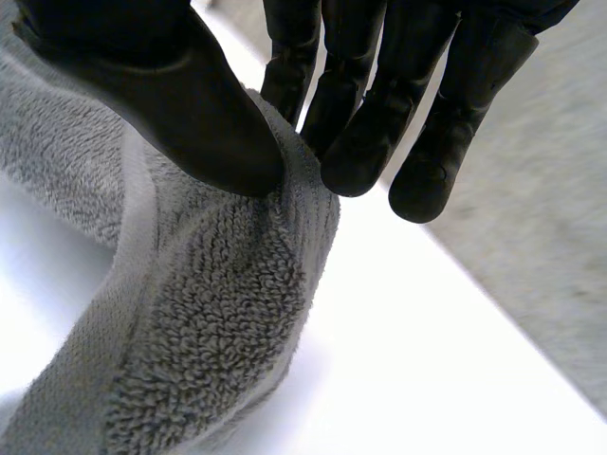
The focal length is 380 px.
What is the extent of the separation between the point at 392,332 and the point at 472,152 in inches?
13.33

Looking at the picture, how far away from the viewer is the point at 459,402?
43.5cm

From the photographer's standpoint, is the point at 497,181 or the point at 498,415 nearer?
the point at 498,415

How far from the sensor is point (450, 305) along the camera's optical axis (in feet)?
1.812

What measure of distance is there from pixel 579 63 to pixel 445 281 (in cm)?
35.4

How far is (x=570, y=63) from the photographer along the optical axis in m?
0.509

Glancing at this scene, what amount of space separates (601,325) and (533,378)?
127 mm

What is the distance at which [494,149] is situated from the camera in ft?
1.928

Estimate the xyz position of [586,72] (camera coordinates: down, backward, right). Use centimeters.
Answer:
(-20.5, -50.0, 38.7)

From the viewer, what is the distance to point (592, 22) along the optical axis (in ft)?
1.599

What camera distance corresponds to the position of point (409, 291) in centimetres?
52.6

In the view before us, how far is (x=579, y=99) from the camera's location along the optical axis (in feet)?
1.669

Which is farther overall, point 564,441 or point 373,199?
point 373,199

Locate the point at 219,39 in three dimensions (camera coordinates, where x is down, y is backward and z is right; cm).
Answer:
(-41.6, -83.6, -18.1)

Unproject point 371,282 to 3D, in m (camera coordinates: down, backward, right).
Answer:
(0.077, -0.500, 0.095)

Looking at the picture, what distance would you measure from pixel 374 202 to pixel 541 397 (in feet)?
1.208

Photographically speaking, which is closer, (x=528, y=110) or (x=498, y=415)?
(x=498, y=415)

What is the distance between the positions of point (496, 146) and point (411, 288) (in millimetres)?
268

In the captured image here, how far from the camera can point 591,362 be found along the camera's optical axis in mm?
554

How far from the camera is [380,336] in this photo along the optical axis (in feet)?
1.469

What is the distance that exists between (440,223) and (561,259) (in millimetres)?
188
